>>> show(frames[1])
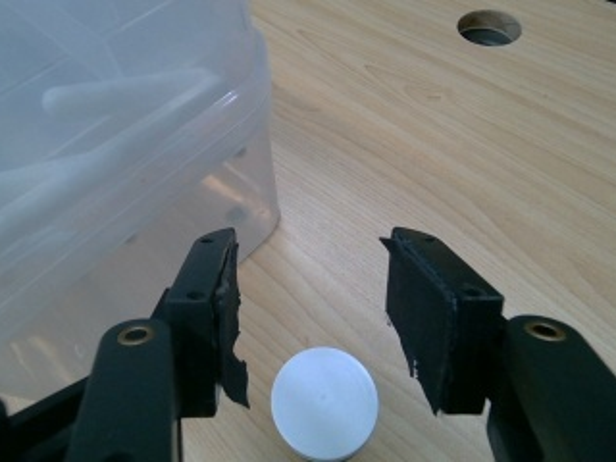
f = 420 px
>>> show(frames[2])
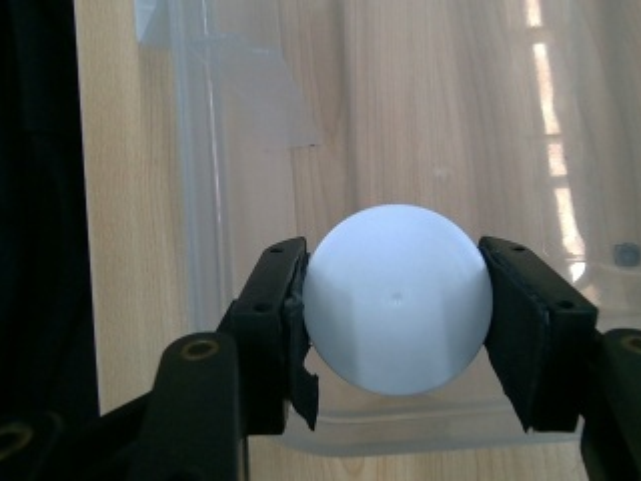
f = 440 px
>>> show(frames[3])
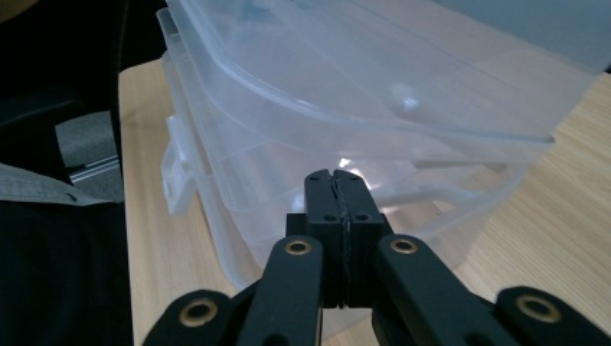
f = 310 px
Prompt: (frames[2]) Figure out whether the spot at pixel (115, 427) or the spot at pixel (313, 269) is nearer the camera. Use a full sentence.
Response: Of the spot at pixel (313, 269) and the spot at pixel (115, 427), the camera is closer to the spot at pixel (115, 427).

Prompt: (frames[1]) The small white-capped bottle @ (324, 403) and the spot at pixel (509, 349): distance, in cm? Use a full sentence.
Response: The spot at pixel (509, 349) lies at a distance from the small white-capped bottle @ (324, 403) of about 10.1 centimeters.

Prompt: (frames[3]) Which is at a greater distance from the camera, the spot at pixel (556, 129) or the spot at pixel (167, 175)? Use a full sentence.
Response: Seen from the camera, of the spot at pixel (556, 129) and the spot at pixel (167, 175) the further one is the spot at pixel (556, 129).

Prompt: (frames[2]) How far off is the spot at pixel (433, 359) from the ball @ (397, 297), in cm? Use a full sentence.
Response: Measured point to point, the ball @ (397, 297) and the spot at pixel (433, 359) are 1.4 centimeters apart.

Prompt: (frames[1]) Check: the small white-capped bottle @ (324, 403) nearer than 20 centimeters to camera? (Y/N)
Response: Y

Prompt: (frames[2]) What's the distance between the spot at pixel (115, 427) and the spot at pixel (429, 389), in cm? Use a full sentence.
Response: Between the spot at pixel (115, 427) and the spot at pixel (429, 389), the distance is 5.5 centimeters.

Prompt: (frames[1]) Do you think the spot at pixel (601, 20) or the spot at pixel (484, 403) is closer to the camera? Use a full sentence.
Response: Of the spot at pixel (601, 20) and the spot at pixel (484, 403), the shallower in depth is the spot at pixel (484, 403).

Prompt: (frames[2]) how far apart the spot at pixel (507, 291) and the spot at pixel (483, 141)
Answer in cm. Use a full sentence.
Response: The direct distance between the spot at pixel (507, 291) and the spot at pixel (483, 141) works out to 13.2 centimeters.

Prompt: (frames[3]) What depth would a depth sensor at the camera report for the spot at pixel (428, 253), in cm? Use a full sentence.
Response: The spot at pixel (428, 253) is at a depth of 6.8 centimeters.

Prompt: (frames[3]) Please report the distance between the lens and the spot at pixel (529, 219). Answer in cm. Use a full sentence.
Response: The spot at pixel (529, 219) is at a depth of 27.0 centimeters.

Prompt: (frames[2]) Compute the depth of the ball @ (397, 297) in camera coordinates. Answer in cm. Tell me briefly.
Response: The ball @ (397, 297) appears at a camera distance of 8.5 centimeters.

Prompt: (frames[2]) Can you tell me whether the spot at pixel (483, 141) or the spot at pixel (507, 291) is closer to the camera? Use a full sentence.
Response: Comparing the spot at pixel (483, 141) with the spot at pixel (507, 291), the nearer to the camera is the spot at pixel (507, 291).

